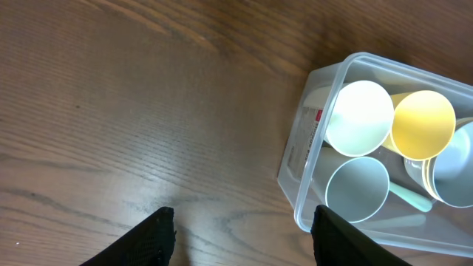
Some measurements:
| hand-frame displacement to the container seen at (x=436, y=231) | Right by 28.8 centimeters; down by 20.7 centimeters; forward by 17.7 centimeters. |
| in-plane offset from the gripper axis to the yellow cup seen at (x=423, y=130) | Right by 20.9 centimeters; down by 4.3 centimeters. |
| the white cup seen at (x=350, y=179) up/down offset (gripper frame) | Down by 10.6 centimeters. |
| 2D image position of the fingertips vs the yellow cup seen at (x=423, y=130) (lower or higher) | Lower. |
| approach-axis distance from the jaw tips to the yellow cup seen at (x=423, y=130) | 17.3 centimeters. |
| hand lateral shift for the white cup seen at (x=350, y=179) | Right by 13.7 centimeters. |
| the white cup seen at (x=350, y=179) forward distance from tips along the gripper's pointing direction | 16.6 centimeters. |
